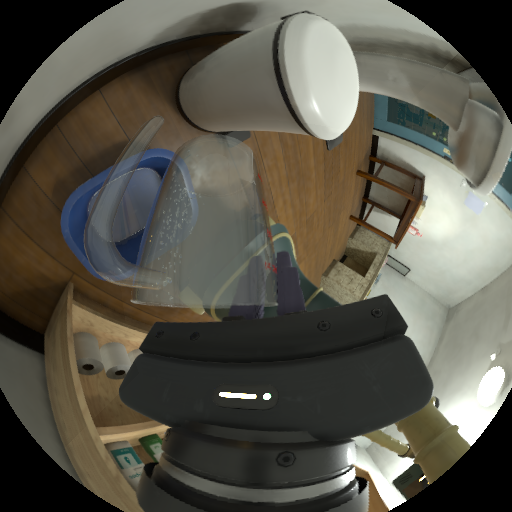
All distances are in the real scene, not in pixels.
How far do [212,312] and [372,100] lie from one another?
2.274 m

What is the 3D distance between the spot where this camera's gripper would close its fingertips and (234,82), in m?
0.278

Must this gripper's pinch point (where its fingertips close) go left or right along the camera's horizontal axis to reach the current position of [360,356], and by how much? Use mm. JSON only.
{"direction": "right", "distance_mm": 17}

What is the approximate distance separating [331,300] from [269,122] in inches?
20.05

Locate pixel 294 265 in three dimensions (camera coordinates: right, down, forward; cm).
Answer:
(12.5, 3.1, 55.4)

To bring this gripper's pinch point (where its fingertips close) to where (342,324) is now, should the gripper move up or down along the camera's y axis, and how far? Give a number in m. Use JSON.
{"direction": "down", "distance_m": 0.017}

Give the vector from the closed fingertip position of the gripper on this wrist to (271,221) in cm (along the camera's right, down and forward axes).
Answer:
(4.7, -14.0, 51.0)

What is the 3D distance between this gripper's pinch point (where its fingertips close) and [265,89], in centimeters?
23.2

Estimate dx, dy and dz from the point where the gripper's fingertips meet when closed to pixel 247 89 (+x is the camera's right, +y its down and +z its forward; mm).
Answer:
(-26, -252, 19)

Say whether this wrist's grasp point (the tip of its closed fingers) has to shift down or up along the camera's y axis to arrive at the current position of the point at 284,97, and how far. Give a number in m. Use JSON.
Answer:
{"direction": "up", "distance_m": 0.210}

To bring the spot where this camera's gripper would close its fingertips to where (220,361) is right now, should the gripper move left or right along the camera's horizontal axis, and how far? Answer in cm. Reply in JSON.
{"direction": "left", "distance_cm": 2.6}

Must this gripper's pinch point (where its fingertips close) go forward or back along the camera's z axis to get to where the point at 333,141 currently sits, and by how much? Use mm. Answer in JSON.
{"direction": "forward", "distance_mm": 103}

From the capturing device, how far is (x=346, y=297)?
227.0cm

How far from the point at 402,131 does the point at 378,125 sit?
0.957 feet

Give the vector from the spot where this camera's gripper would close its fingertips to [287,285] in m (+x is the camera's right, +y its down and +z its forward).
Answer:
(0.005, 0.011, -0.052)

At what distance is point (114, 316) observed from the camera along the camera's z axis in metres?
0.438

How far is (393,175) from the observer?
1518 mm

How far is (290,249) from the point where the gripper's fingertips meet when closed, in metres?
0.404

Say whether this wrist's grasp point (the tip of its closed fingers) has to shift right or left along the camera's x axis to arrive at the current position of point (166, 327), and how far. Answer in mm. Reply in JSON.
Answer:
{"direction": "left", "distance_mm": 57}

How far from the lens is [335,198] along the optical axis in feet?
4.407
